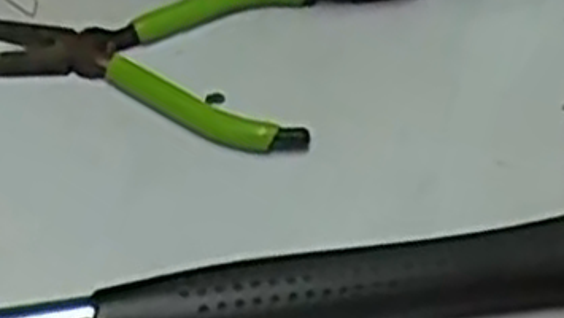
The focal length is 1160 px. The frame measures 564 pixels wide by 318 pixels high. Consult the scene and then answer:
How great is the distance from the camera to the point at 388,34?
0.391 metres

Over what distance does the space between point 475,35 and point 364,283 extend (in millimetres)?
134

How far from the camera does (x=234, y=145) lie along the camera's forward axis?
35.5cm

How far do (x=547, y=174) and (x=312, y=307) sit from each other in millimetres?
98

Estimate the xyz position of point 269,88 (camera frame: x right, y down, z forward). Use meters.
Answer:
(-0.004, -0.023, 0.374)

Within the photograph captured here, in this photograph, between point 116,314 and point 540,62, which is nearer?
point 116,314

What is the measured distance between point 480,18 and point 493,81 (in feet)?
0.121

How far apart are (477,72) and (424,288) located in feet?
0.356

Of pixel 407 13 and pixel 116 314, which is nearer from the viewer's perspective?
pixel 116 314

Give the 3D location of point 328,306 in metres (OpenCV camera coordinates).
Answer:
(0.012, 0.037, 0.293)

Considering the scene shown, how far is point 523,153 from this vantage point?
1.161ft

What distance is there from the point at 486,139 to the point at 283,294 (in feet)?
0.328

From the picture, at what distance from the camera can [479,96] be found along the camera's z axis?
0.372m

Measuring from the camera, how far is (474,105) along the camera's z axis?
0.368 metres

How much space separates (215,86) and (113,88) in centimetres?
3.2

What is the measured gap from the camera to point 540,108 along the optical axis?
372mm

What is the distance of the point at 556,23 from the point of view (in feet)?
1.337

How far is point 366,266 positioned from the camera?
0.299m

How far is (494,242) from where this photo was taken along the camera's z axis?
311 mm

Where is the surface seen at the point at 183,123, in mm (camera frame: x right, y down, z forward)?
(-30, -11, 359)
